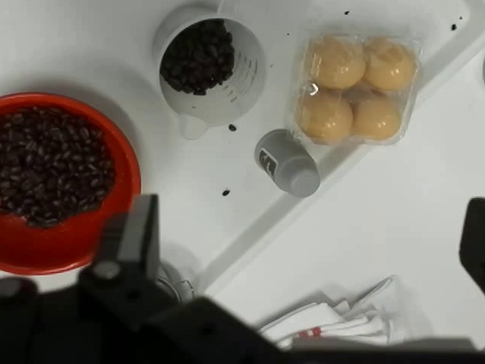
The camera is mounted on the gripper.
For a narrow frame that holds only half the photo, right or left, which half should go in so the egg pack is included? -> right
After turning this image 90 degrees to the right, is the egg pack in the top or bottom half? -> bottom
